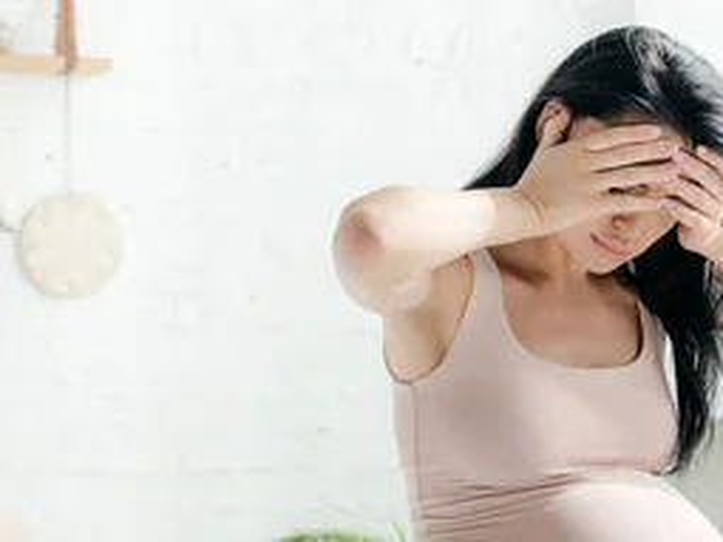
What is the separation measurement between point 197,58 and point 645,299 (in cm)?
251

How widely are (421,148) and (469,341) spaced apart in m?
2.71

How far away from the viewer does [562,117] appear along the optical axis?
179 cm

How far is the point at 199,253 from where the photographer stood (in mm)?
4399

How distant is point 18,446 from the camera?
4312mm

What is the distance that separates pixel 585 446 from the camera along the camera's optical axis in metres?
1.86

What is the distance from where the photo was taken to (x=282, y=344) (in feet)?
14.6

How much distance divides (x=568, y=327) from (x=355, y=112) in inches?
103

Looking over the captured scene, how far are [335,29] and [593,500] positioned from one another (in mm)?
2749

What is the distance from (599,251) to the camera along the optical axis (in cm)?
185

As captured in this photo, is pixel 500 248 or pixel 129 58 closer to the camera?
pixel 500 248

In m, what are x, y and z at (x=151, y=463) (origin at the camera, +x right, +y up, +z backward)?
(-0.42, -0.39, -4.37)

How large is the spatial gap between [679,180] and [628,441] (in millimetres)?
259

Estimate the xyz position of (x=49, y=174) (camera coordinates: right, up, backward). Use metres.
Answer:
(-0.62, 0.19, -4.32)

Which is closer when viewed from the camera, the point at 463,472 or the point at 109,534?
the point at 463,472

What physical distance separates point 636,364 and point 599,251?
0.13 m

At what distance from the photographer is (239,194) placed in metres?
4.41

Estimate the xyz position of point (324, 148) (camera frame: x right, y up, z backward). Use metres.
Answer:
(-0.08, 0.25, -4.46)

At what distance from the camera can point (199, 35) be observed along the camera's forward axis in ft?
14.4

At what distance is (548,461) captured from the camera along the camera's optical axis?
6.00 ft

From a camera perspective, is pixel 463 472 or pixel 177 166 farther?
pixel 177 166
